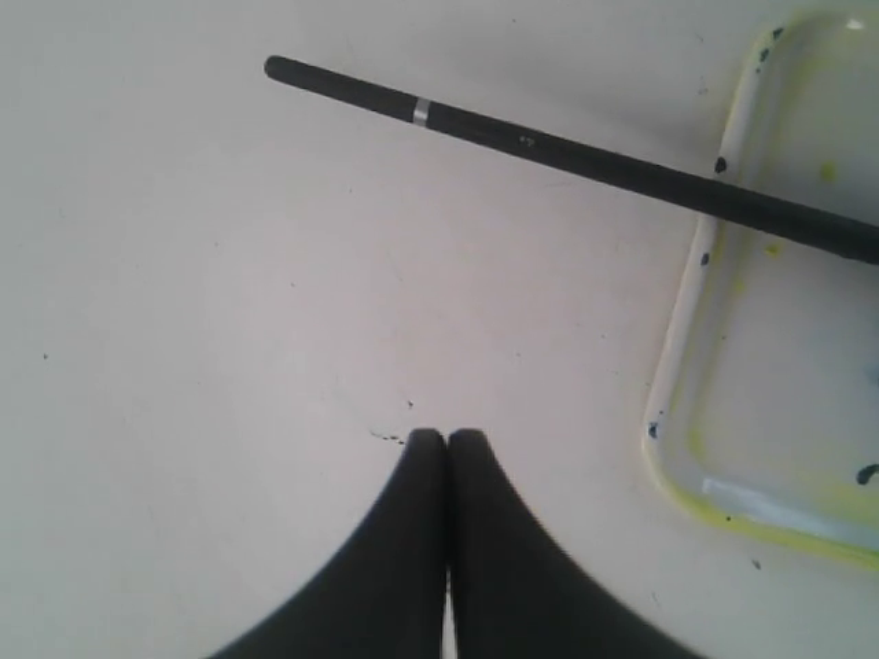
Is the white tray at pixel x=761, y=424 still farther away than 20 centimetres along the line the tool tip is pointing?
No.
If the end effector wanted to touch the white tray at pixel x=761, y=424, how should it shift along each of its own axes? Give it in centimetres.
right: 12.2, down: 6.4 and forward: 12.5
